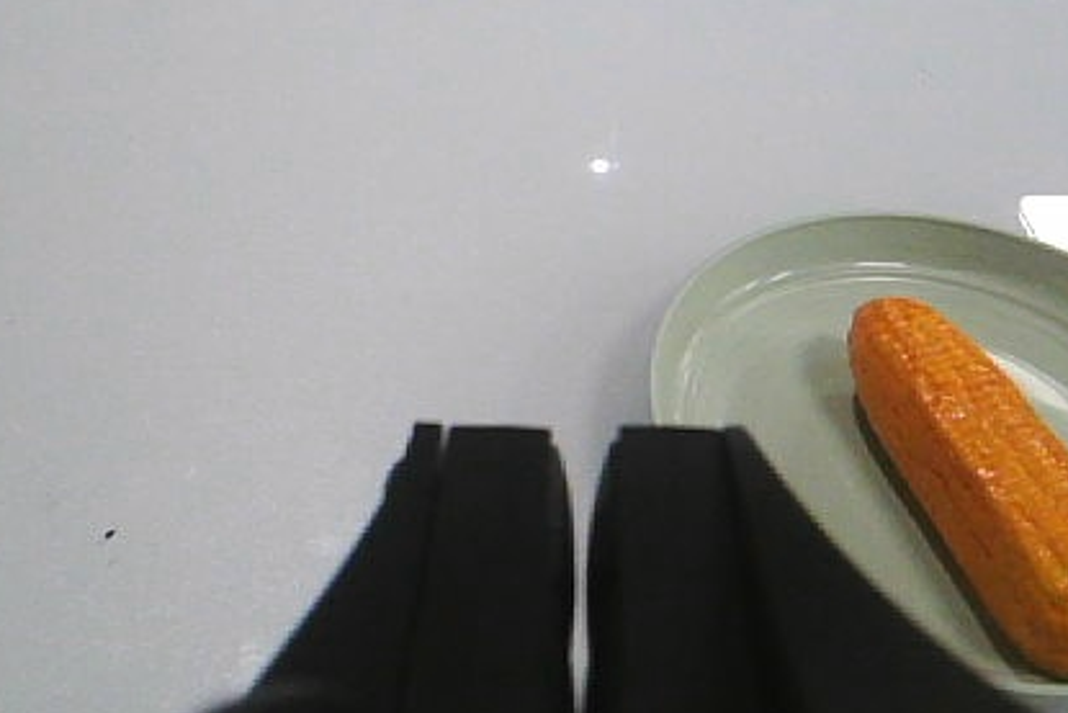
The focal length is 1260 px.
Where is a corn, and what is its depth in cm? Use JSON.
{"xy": [1053, 559], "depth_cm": 33.3}
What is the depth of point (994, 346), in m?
0.449
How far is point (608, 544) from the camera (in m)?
0.097
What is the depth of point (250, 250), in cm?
48.0
